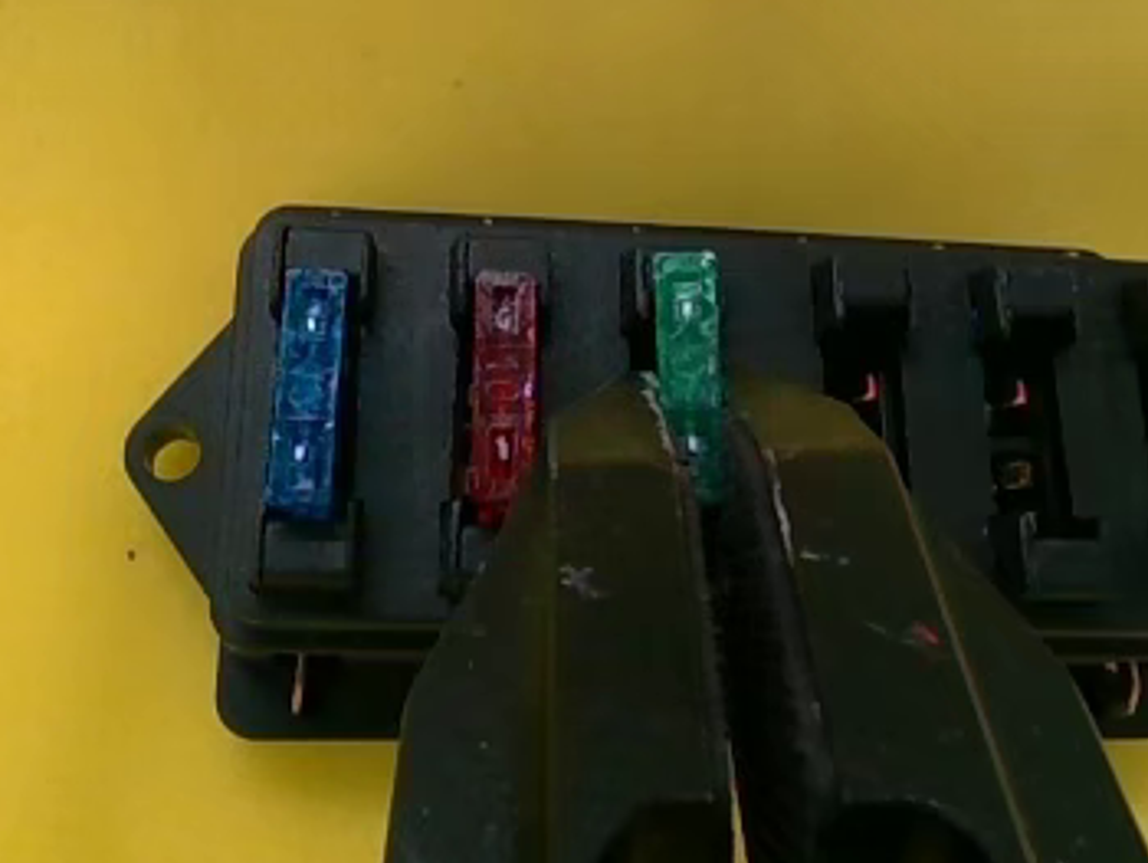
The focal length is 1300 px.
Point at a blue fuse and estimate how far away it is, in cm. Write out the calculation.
Position in the image: (313, 313)
Opposite edges: (298, 520), (314, 271)
Apparent span = sqrt((314 - 298)^2 + (520 - 271)^2) = 250 px
Actual span: about 2.1 cm
Depth = focal length * actual span / apparent span = 1300 * 2.1 / 250 = 10.9 cm
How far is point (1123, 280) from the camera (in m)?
0.128
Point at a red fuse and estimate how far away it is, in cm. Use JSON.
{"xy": [500, 352], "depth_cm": 11.4}
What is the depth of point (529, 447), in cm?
11.1
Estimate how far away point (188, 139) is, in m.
0.133
